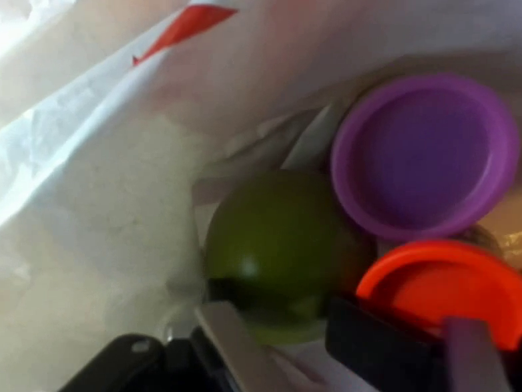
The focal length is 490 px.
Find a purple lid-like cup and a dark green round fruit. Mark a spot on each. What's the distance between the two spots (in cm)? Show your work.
Purple lid-like cup: pixel (422, 157), depth ≈ 13.8 cm
Dark green round fruit: pixel (278, 230), depth ≈ 15.0 cm
Gap in the image plane ≈ 4.3 cm
Depth gap = 15.0 - 13.8 = 1.2 cm
Straight-line distance = √(gap in the image plane² + depth gap²) = √(4.3² + 1.2²) = 4.5 cm
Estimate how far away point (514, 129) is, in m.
0.128
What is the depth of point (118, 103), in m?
0.113
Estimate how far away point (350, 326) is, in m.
0.150
